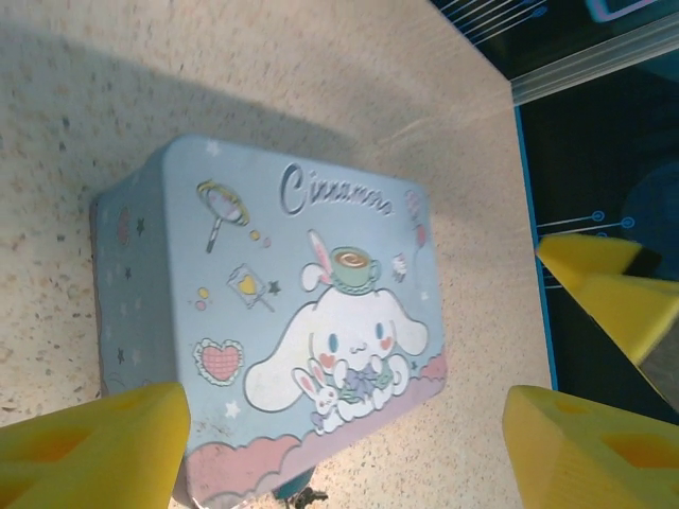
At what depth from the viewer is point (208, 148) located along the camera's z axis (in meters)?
0.145

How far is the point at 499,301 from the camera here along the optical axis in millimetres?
532

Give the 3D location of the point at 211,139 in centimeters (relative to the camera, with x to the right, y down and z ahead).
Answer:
(-4.6, -4.1, 14.7)

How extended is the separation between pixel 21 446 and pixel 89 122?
16.6 centimetres

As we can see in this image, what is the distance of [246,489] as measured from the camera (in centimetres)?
14.0

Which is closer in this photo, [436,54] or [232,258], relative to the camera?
[232,258]

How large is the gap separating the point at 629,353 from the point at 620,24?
2.142 feet

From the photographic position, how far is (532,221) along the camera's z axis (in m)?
0.717

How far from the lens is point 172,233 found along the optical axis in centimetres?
13.1

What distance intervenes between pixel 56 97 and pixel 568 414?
219 mm

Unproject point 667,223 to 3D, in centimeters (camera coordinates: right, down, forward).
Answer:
(49.7, -4.6, 61.8)

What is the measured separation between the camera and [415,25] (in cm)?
46.1

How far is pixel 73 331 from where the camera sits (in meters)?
0.172

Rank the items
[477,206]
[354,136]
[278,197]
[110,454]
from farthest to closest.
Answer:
[477,206], [354,136], [278,197], [110,454]

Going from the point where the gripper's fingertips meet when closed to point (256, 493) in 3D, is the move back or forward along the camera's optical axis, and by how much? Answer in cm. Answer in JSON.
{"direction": "forward", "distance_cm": 4.9}

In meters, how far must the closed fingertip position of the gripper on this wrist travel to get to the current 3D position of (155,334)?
0.078

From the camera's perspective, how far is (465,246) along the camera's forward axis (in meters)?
0.477

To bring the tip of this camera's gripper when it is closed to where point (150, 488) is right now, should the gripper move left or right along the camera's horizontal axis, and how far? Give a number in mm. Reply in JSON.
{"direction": "left", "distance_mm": 37}

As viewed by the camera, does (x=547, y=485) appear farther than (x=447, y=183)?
No

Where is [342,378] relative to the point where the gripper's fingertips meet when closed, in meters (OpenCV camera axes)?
(0.000, 0.021, 0.090)

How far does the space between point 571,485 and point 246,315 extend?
110 millimetres

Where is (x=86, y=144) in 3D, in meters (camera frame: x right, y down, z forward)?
(-0.115, -0.050, 0.186)

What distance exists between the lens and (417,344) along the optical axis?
233 mm

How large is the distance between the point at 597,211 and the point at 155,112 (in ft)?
2.307

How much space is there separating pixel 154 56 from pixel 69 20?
39 mm

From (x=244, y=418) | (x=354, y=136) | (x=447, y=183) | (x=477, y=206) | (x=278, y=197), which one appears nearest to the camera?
(x=244, y=418)

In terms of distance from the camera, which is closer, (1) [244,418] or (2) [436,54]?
(1) [244,418]
